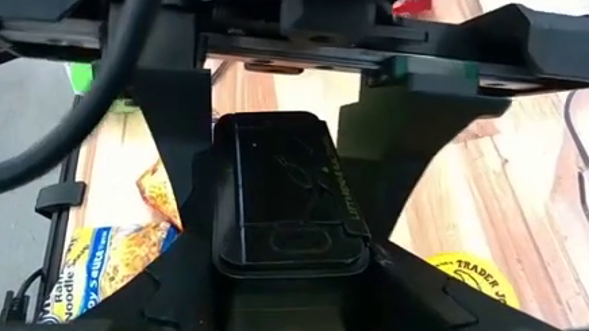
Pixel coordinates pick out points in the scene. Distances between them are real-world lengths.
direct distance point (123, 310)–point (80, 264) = 32.2 cm.
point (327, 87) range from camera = 42.4 cm.
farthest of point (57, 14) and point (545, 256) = Point (545, 256).
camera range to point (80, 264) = 33.8 cm.
